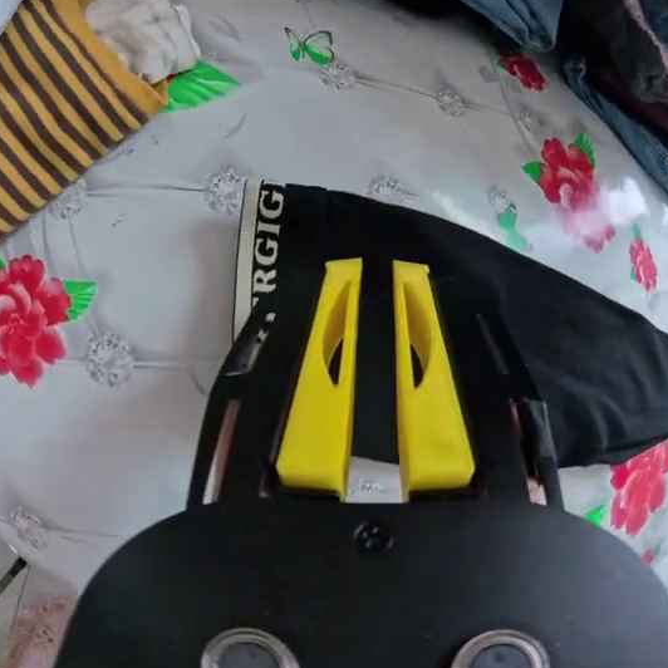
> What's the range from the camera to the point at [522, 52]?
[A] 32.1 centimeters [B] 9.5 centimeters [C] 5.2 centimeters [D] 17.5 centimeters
A
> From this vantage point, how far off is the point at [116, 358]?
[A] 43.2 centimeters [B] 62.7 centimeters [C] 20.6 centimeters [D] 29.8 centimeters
C
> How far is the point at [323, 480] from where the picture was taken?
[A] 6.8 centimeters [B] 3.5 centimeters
A
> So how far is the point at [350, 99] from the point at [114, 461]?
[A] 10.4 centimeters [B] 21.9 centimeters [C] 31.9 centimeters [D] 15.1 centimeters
C
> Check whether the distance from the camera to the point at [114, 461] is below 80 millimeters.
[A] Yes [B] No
B
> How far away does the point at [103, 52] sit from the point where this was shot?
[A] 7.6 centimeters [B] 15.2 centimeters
B
